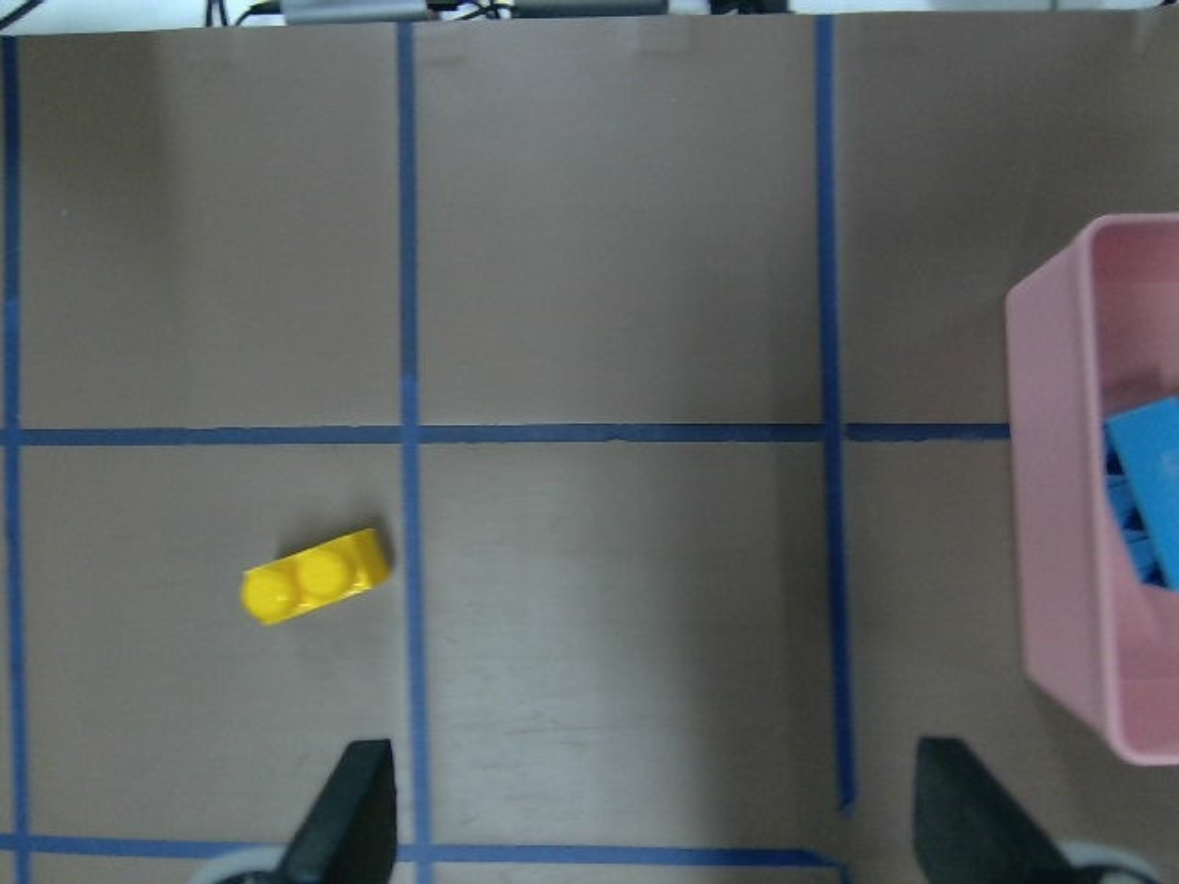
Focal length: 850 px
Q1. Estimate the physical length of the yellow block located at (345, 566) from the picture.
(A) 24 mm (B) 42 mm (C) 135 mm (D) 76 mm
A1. D

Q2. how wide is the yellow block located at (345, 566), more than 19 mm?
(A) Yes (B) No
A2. A

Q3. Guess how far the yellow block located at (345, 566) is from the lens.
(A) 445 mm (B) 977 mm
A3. A

